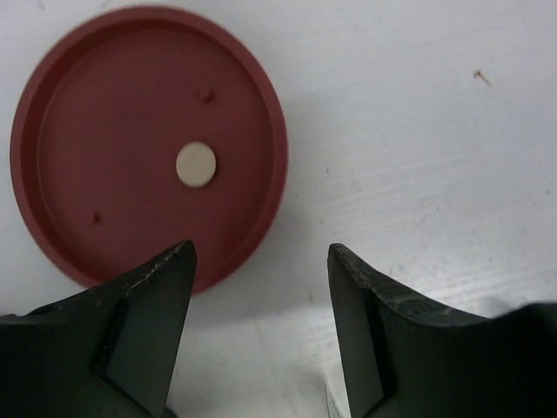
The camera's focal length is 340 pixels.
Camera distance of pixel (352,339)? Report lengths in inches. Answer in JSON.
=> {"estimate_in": 4}
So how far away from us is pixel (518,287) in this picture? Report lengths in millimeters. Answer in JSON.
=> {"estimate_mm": 173}
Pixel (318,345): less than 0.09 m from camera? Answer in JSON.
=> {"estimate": false}
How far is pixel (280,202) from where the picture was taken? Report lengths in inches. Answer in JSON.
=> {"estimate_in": 6}
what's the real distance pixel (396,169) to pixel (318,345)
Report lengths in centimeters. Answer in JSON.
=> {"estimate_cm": 10}
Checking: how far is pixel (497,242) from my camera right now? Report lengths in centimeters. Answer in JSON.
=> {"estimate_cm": 17}
